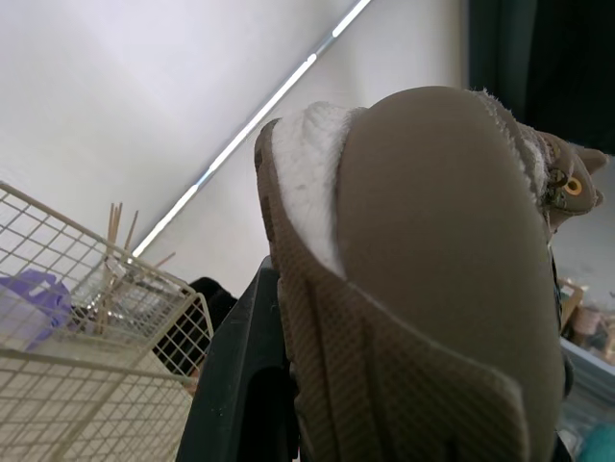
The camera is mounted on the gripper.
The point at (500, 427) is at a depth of 5.7 cm.
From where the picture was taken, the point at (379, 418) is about 6.3 cm away.
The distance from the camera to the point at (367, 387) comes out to 6.3 cm.
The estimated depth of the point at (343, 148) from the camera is 7.4 cm.
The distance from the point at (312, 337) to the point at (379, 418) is 1.7 cm.
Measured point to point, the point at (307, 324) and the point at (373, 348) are 1.3 cm apart.
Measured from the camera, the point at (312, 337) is 7.0 cm away.
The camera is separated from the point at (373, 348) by 6.3 cm.
